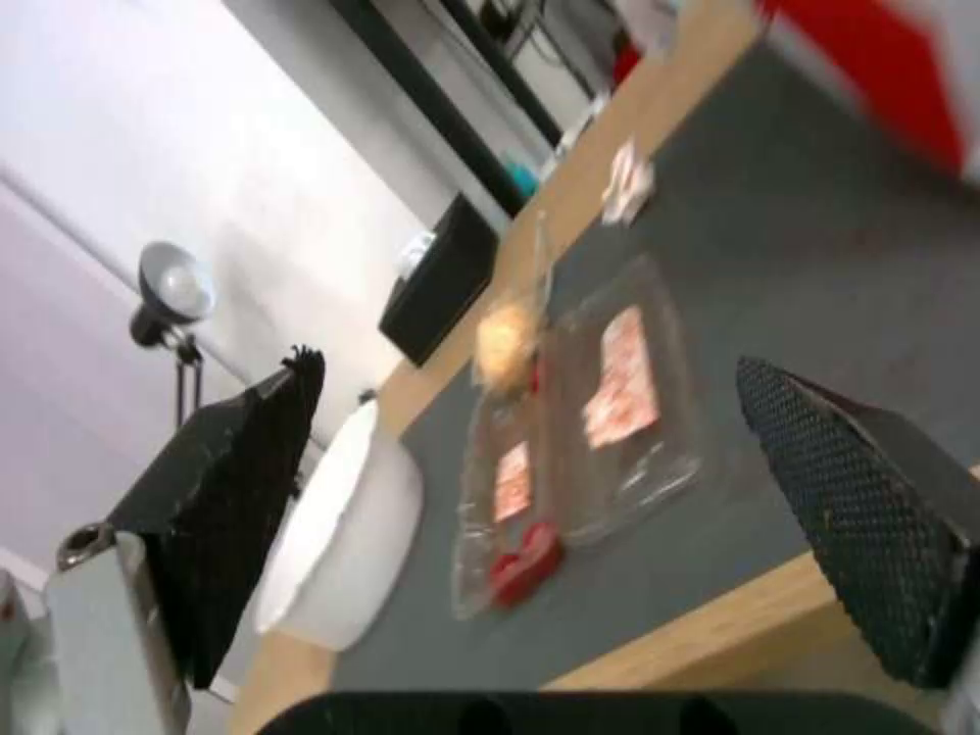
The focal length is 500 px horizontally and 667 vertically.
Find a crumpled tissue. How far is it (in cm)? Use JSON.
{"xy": [625, 184], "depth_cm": 49.1}
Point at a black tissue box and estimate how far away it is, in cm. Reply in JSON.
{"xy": [440, 281], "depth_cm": 83.4}
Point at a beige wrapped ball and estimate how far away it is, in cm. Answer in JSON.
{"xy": [505, 342], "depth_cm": 50.7}
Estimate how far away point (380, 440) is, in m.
0.563
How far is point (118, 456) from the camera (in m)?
1.129
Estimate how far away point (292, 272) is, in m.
0.994
